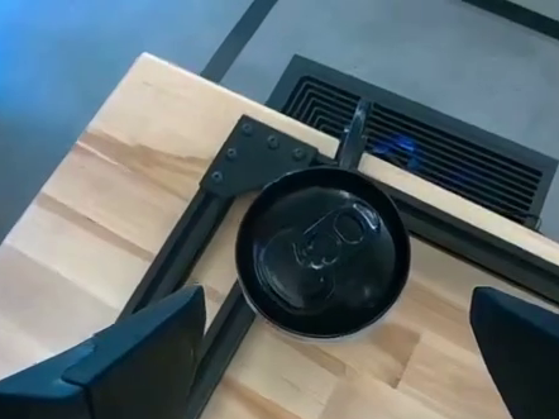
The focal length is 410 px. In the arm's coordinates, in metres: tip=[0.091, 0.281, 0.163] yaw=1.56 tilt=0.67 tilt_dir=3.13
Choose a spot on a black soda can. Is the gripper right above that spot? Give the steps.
Black soda can: pixel (323, 253)
Spot straight below the gripper: (337, 310)
Gap right in the image ≈ -0.003 m
Gap up in the image ≈ 0.017 m
Image right, in the arm's axes = (cos(yaw), sin(yaw)) = (cos(1.56), sin(1.56)) = (0.011, 1.000)
Image up, in the arm's axes = (-sin(yaw), cos(yaw)) = (-1.000, 0.011)
Move = gap right * image right + gap up * image up = -0.003 * (0.011, 1.000) + 0.017 * (-1.000, 0.011) = (-0.017, -0.003) m
Goal = tip + move = (0.091, 0.281) + (-0.017, -0.003) = (0.074, 0.278) m
Distance to move = sqrt((-0.017)^2 + (-0.003)^2) = 0.017 m
Lined up (within 0.02 m)? 0.017 < 0.02, so yes
